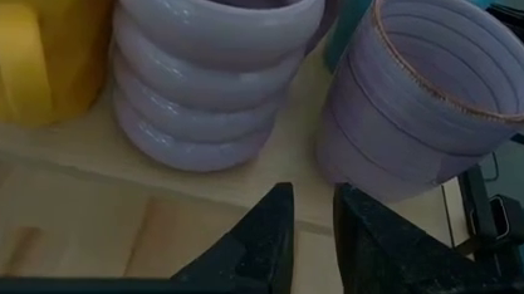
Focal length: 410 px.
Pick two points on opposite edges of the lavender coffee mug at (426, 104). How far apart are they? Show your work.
Real size: about 7.9 cm
Edges: (340, 61), (502, 142)
Size in pixels = sqrt((502 - 340)^2 + (142 - 61)^2) = 181 px
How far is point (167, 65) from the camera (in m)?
0.158
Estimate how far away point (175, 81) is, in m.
0.162
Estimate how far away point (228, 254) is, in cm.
6.7
